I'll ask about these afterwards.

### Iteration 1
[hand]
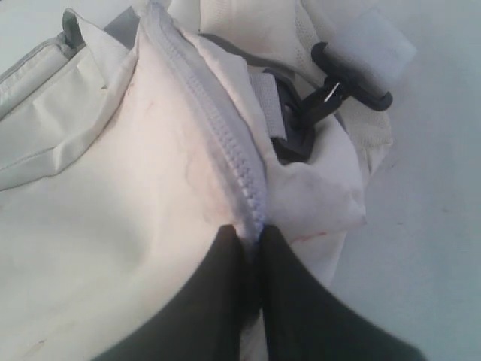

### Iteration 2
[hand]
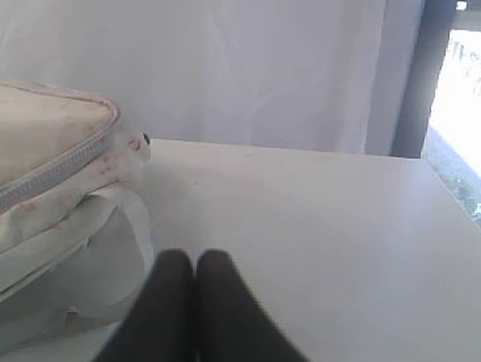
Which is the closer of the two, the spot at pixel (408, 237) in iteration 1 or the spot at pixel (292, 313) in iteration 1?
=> The spot at pixel (292, 313) in iteration 1 is closer to the camera.
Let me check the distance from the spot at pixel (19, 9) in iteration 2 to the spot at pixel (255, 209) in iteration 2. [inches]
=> Around 15.5 in, point to point.
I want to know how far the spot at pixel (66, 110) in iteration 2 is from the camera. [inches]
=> It's roughly 19.9 in from the lens.
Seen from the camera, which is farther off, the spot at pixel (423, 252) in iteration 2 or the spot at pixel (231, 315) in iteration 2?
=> The spot at pixel (423, 252) in iteration 2 is the farther one.
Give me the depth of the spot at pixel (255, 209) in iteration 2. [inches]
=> 25.2 in, roughly.
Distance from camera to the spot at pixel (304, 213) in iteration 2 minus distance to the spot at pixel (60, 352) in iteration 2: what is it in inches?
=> Something like 9.0 in.
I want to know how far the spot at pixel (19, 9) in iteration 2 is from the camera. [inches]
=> Roughly 30.2 in.
